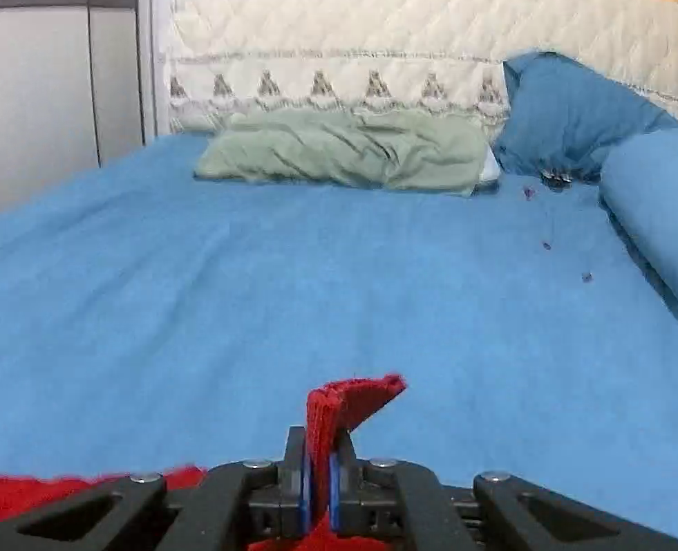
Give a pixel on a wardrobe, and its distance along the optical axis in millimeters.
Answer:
[45, 29], 1182 millimeters

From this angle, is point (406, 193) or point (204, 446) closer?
point (204, 446)

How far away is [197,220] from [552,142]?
31.21 inches

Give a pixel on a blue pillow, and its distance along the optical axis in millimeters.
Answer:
[570,112], 1083 millimeters

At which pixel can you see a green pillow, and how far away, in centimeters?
[349,150], 103.7 centimeters

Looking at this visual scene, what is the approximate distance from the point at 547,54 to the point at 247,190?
2.715 feet

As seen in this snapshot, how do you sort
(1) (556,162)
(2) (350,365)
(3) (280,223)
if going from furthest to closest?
(1) (556,162)
(3) (280,223)
(2) (350,365)

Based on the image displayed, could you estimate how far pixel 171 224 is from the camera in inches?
34.67

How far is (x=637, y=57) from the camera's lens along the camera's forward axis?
3.664 ft

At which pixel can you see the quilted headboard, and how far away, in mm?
(446, 29), 1228 mm

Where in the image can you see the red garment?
(349, 407)

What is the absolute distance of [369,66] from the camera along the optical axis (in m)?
1.294

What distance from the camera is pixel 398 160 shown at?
0.996 meters

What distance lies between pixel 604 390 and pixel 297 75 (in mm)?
1182

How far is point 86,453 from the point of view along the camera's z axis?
14.33 inches

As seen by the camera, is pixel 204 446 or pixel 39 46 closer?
pixel 204 446

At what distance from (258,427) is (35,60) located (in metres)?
1.313

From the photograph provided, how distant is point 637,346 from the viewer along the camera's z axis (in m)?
0.502

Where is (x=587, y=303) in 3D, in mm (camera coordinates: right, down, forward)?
(316, 28, 605)

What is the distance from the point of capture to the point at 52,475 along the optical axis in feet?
1.106

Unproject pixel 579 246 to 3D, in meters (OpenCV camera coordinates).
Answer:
(0.390, -0.055, 0.779)

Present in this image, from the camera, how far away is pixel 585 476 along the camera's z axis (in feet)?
1.105
